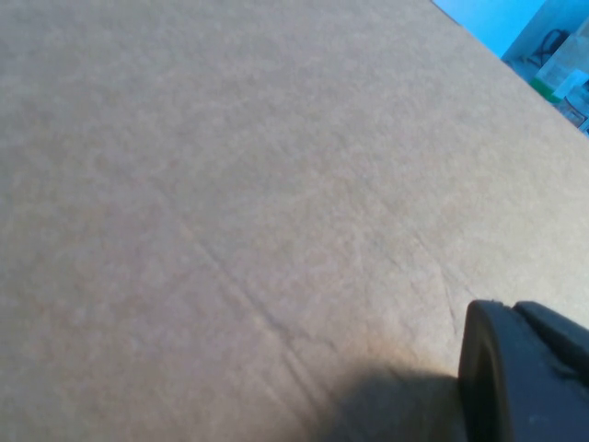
Prompt: Measured from the camera, is the spot at (458, 316) farther than the spot at (532, 357)? Reply YES or NO.
Response: YES.

Prompt: Please verify whether the lens is less than 0.06 m from the spot at (472, 370). Reply YES or NO.
Response: NO.

Prompt: Let me know the depth of the spot at (560, 378). Use metres.
Response: Approx. 0.086 m.

Prompt: Let me check the distance from the spot at (472, 370) to the spot at (560, 378). Use metres.
Response: Approx. 0.023 m.

Prompt: The spot at (490, 336) — depth? Use metres.
Response: Approx. 0.099 m.

Prompt: I need to know if the spot at (525, 319) is closer than 0.2 m to the camera. Reply YES or NO.
Response: YES.

Prompt: Tell me the distance between the spot at (525, 319) and the spot at (532, 357). Use metres.
Response: Approx. 0.017 m.

